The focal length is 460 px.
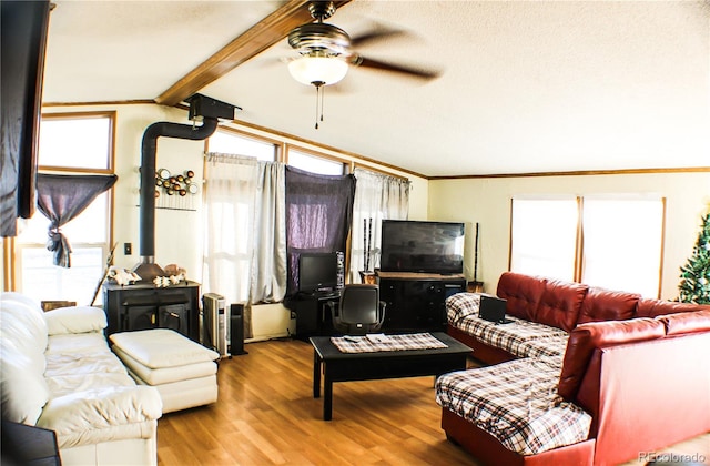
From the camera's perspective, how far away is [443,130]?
181 inches

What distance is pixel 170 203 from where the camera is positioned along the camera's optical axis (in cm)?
487

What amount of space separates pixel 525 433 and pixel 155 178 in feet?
13.2

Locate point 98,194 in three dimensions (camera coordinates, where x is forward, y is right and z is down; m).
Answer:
(4.43, -2.48, -0.37)

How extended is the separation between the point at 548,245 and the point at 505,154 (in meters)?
1.34

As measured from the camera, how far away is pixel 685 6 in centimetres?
213

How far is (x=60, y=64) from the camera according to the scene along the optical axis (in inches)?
128

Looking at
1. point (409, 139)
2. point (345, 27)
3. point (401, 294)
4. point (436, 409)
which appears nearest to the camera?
point (345, 27)

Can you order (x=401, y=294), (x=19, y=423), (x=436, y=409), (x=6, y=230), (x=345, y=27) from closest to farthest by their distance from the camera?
(x=6, y=230) → (x=19, y=423) → (x=345, y=27) → (x=436, y=409) → (x=401, y=294)

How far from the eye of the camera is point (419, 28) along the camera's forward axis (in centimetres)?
264

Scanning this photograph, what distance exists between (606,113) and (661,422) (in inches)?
87.0

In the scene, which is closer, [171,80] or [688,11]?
[688,11]

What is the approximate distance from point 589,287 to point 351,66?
3183mm

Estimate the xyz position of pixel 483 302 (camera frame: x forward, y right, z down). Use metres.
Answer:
(4.77, 1.33, 0.72)

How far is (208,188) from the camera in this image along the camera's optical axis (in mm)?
5094

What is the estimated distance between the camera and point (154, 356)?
3355mm

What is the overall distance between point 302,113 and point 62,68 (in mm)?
2101

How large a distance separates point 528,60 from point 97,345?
3.80 m

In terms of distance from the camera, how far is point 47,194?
4.13 meters

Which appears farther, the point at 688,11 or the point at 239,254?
the point at 239,254

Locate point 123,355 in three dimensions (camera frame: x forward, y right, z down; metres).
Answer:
(3.71, -1.87, 0.99)

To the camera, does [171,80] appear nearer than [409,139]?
Yes

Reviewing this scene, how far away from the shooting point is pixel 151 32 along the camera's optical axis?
112 inches
